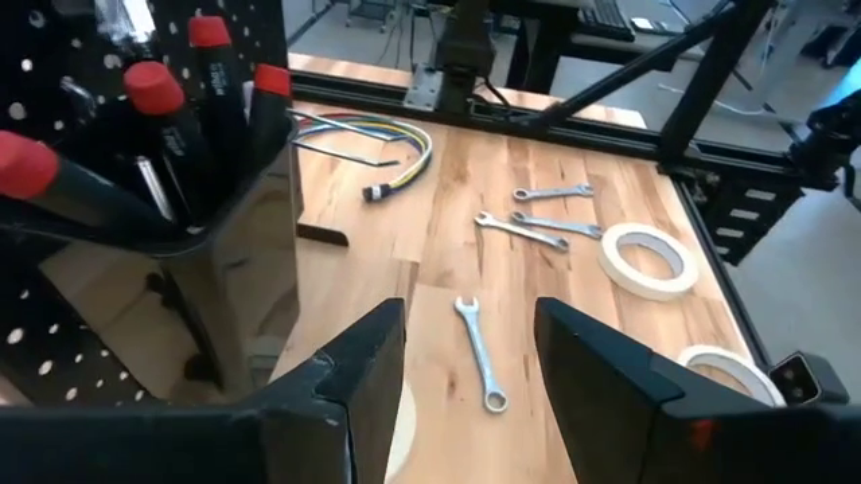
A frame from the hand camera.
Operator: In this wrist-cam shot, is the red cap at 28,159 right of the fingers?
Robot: Nope
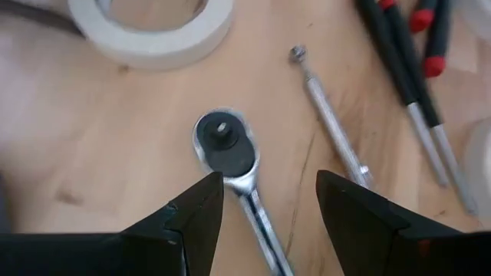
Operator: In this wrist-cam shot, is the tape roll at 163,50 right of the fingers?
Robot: Nope
